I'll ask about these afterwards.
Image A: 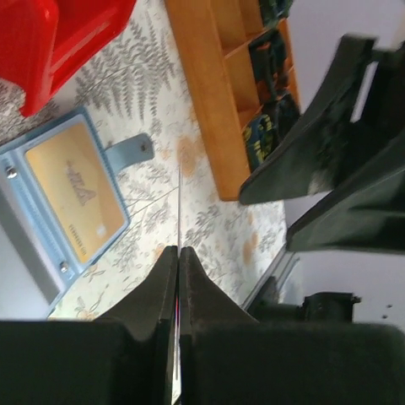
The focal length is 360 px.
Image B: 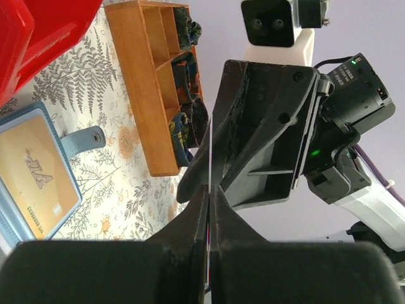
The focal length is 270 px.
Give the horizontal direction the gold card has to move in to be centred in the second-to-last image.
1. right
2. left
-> 1
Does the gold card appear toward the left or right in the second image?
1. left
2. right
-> 1
